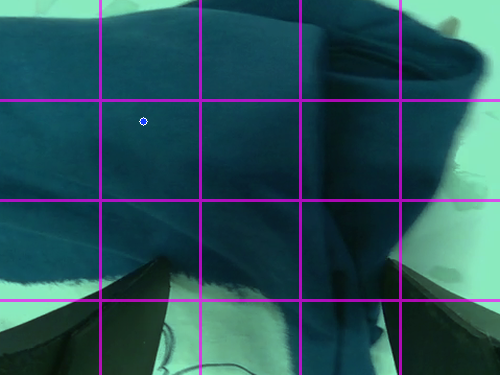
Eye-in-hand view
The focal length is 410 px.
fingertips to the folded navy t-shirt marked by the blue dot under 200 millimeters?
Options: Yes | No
Yes

